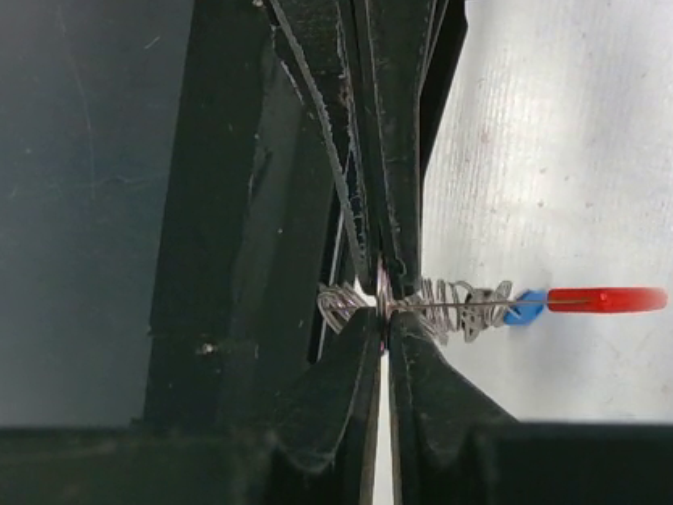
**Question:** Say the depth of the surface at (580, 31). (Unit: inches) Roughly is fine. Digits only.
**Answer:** 14

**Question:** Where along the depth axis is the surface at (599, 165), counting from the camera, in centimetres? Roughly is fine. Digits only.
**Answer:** 34

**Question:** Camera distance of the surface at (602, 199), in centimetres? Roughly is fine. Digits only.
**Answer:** 34

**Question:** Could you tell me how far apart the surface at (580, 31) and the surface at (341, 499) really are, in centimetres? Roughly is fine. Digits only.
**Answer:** 35

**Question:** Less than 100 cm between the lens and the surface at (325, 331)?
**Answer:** yes

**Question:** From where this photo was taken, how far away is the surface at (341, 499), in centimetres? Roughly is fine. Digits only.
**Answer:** 6

